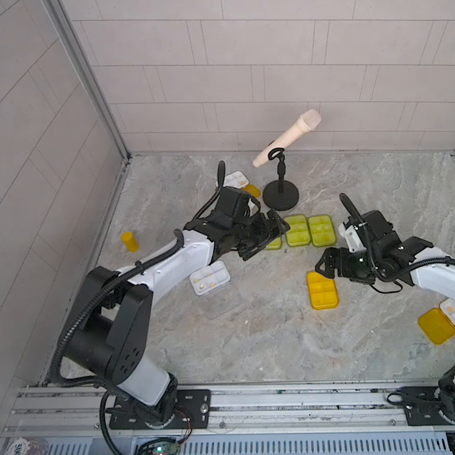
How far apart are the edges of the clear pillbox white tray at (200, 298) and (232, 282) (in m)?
0.087
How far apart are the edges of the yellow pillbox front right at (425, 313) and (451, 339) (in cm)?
7.8
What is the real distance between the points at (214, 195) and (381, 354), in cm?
52.8
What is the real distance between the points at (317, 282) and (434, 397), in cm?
34.1
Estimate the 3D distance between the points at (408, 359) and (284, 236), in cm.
42.3
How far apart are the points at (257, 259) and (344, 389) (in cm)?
36.7
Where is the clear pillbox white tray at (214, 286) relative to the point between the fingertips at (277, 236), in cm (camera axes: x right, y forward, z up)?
-15.8, 1.7, -13.1
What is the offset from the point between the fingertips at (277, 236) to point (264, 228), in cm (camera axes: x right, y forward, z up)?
-2.8, -9.8, 3.1
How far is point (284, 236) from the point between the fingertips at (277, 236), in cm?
12.4
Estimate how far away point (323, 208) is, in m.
1.086
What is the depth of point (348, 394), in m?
0.767
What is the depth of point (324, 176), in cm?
117.2
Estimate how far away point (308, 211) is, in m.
1.075
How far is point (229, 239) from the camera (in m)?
0.673
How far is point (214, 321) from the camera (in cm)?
86.0
